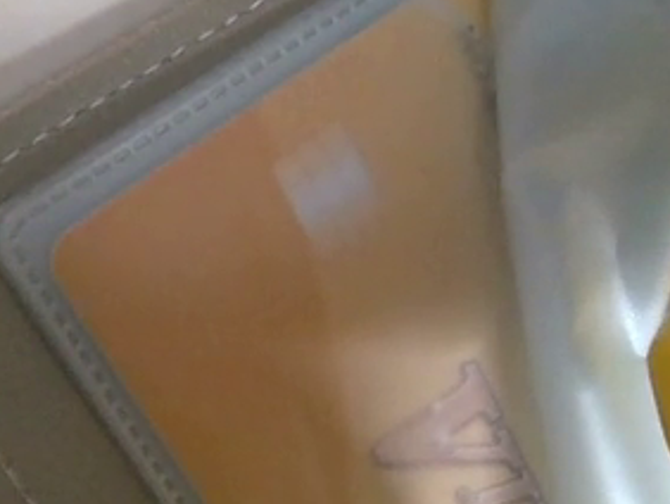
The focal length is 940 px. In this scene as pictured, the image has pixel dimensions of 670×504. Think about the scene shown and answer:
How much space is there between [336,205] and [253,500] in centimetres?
3.1

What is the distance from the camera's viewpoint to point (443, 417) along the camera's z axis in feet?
0.351

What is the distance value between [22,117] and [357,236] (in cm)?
3.6

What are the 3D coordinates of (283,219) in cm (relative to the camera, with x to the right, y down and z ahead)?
(-0.5, -0.3, 9.4)

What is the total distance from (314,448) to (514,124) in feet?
0.142

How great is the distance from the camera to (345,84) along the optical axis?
9.6 cm

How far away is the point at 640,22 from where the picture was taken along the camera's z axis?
11.8 centimetres

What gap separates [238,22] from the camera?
90 millimetres

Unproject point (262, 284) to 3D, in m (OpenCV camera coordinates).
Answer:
(-0.007, 0.003, 0.093)

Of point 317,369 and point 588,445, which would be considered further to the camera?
point 588,445

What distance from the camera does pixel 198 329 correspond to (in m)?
0.089

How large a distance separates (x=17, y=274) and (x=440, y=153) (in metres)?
0.048

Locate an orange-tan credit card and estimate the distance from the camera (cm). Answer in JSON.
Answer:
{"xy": [264, 329], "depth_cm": 9.3}

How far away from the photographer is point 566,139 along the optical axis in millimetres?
114

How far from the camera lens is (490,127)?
108 millimetres

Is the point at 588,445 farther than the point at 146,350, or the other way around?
the point at 588,445

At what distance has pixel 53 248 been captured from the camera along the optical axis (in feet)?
0.267
